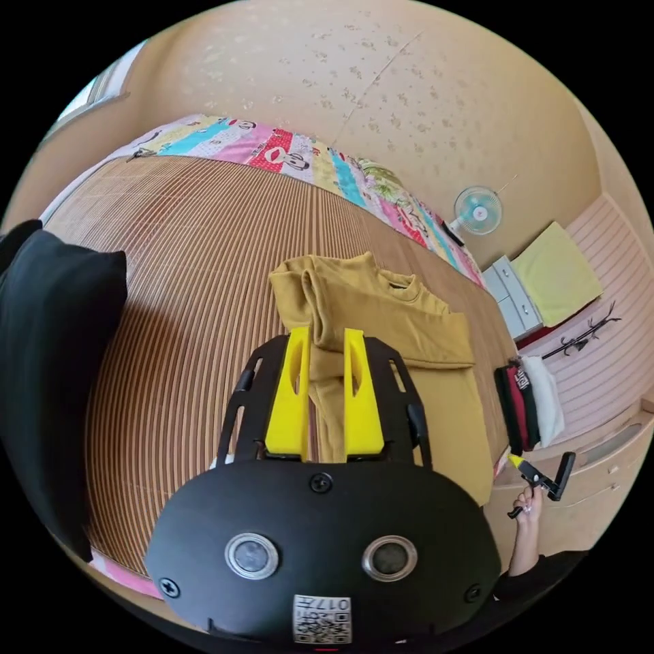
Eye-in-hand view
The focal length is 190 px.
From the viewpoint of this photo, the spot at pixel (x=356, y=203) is 56.0 centimeters away.
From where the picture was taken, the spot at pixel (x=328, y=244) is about 37.2 centimeters away.
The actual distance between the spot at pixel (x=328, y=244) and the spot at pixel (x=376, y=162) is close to 108.6 centimeters.
